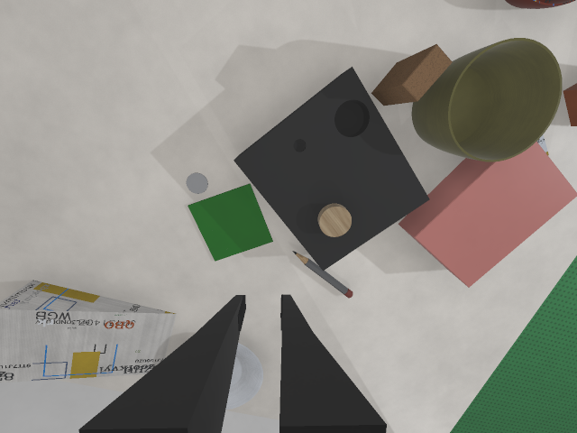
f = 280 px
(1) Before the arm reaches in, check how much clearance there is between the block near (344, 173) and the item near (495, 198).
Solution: 0.02 m
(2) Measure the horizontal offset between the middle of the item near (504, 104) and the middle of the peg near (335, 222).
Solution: 0.18 m
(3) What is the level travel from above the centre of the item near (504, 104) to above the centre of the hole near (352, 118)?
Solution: 0.13 m
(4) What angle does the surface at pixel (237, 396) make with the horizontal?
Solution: 19 degrees
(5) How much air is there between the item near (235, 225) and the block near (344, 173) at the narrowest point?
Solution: 0.01 m
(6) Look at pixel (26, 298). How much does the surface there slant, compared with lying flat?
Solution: 90 degrees
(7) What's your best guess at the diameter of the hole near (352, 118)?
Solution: 0.04 m
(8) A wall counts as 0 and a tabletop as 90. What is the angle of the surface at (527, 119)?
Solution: 2 degrees
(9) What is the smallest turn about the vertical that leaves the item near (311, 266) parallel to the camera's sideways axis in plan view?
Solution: 41 degrees
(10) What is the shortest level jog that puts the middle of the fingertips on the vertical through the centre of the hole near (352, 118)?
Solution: 0.11 m
